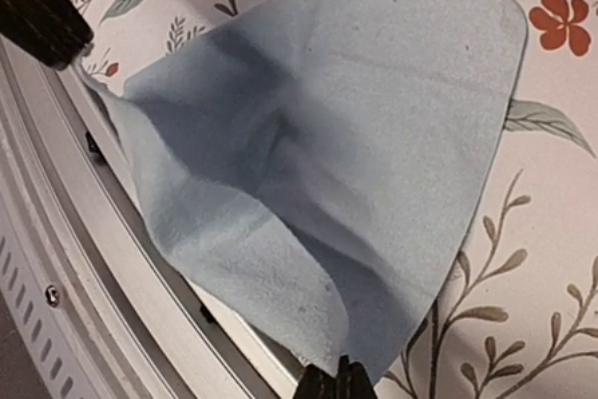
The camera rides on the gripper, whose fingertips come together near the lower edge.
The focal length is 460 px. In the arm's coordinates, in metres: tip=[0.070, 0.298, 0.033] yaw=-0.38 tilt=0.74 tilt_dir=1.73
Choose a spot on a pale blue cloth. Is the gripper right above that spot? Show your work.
Pale blue cloth: at (309, 146)
Going straight down, the gripper lands at: (368, 356)
Gap right in the picture ≈ -0.017 m
Gap up in the picture ≈ 0.058 m
Picture right, in the arm's axes = (cos(yaw), sin(yaw)) = (cos(-0.38), sin(-0.38)) = (0.929, -0.371)
Picture up, in the arm's axes = (-sin(yaw), cos(yaw)) = (0.371, 0.929)
Move = gap right * picture right + gap up * picture up = -0.017 * (0.929, -0.371) + 0.058 * (0.371, 0.929) = (0.006, 0.060) m
Goal = tip + move = (0.070, 0.298) + (0.006, 0.060) = (0.076, 0.358) m
Distance to move = sqrt(0.006^2 + 0.060^2) = 0.060 m
Lined up (within 0.02 m)? 0.060 >= 0.02, so no
